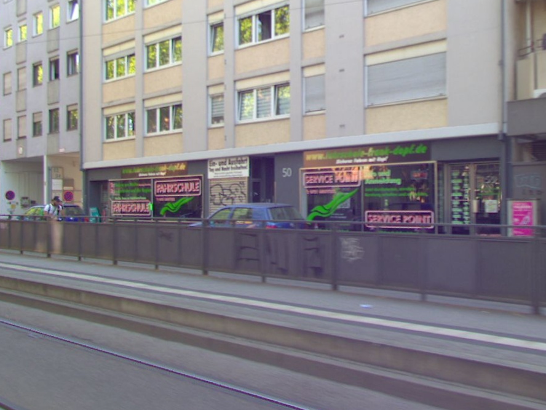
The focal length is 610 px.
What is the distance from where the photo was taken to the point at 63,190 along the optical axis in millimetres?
35127

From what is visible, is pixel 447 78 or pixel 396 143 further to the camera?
pixel 396 143

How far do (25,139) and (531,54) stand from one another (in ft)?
97.3

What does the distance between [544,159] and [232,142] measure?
1159 cm

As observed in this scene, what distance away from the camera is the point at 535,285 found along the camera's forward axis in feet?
21.2

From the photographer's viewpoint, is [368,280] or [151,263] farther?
[151,263]

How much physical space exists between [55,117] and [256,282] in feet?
101

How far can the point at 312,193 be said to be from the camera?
20777mm

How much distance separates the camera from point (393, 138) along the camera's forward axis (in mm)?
18163

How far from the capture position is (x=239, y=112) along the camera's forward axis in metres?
23.5

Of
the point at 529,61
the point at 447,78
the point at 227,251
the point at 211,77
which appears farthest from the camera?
the point at 211,77

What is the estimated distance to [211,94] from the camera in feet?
80.1

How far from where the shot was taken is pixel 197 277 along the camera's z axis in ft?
34.1

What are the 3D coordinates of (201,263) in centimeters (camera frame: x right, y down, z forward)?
(-119, 96, 1053)

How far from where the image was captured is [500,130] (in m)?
15.7

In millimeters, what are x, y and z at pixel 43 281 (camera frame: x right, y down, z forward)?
(-3576, 1154, 9905)

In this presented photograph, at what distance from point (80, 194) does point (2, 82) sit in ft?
30.2

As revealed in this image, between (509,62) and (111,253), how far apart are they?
1096 centimetres

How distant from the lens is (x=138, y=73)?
2778cm

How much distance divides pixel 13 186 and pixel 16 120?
14.8 feet

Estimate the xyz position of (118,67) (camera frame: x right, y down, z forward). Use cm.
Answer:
(-800, -697, 3241)

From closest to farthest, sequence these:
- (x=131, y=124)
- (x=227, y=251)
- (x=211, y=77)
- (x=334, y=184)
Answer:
(x=227, y=251), (x=334, y=184), (x=211, y=77), (x=131, y=124)

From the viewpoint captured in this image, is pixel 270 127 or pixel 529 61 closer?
pixel 529 61
